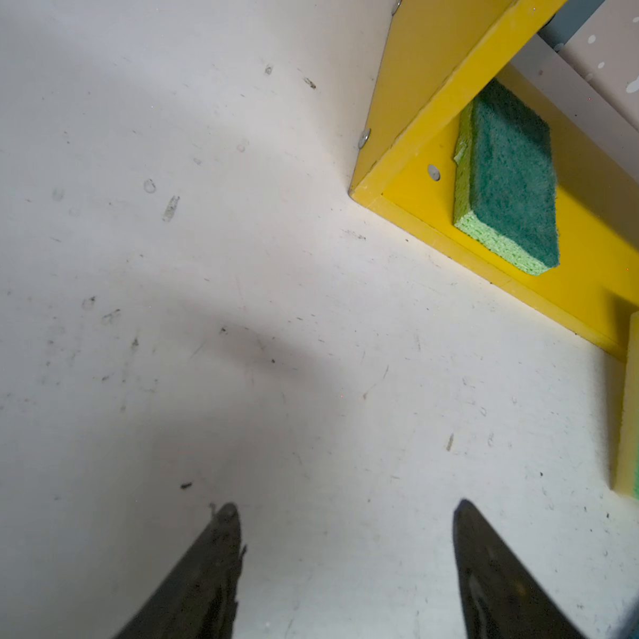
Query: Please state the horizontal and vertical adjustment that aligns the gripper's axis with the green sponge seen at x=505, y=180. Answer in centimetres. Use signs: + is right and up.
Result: (9.3, 5.8)
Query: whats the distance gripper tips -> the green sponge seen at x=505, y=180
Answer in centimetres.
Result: 19.0
